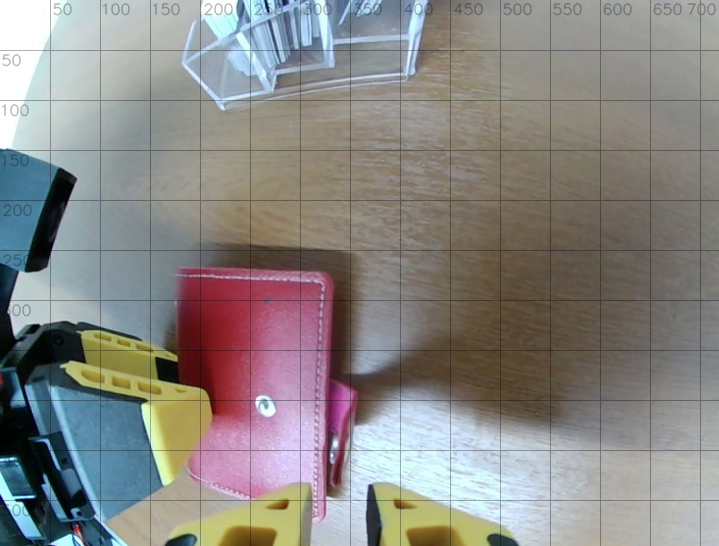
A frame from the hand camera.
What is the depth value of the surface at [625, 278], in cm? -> I'd say 10.7 cm.
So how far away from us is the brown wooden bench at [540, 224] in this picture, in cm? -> Roughly 11.7 cm from the viewpoint.
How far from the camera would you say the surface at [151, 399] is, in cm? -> Maybe 11.5 cm.
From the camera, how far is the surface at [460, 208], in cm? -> Depth: 12.7 cm.
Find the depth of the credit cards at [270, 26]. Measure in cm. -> Maybe 9.9 cm.
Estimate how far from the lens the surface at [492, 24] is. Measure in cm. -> The depth is 11.4 cm.
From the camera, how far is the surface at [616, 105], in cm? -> The surface at [616, 105] sits about 10.0 cm away.
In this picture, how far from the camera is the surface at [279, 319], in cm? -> 14.0 cm.
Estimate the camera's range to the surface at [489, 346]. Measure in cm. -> Looks like 12.7 cm.
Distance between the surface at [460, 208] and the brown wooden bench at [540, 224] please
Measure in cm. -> It comes to 2.9 cm.
